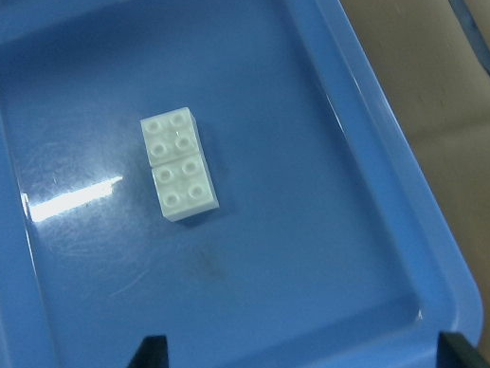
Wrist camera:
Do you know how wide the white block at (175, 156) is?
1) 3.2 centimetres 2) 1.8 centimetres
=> 1
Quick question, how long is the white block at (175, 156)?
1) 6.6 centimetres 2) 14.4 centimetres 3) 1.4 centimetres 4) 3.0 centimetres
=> 1
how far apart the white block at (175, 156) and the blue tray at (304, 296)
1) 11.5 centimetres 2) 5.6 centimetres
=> 1
